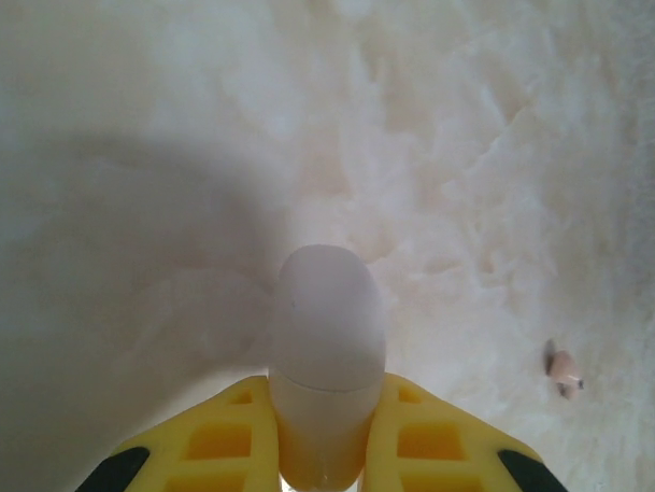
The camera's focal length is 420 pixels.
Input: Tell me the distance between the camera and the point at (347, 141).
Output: 0.140m
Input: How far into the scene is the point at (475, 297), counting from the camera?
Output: 0.185m
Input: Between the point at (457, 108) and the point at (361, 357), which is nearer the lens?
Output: the point at (361, 357)
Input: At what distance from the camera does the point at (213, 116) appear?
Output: 0.109m
